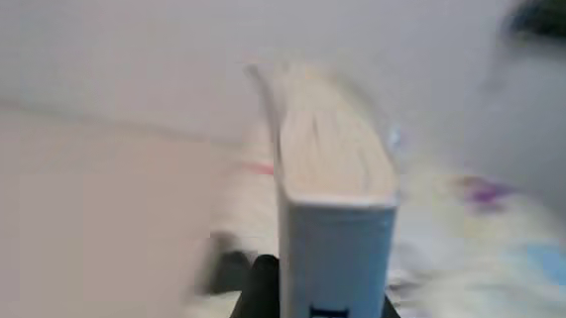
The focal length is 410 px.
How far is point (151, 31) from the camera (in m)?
0.827
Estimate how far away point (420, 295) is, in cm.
44.1
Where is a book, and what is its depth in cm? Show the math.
Pixel: (336, 174)
Edges: (280, 265), (388, 256)
Apparent size = sqrt((388 - 280)^2 + (265 - 256)^2) = 108 px
True size ≈ 1.5 cm
Distance = focal length * true size / apparent size = 410 * 1.5 / 108 = 5.7 cm
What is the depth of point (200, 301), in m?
0.401
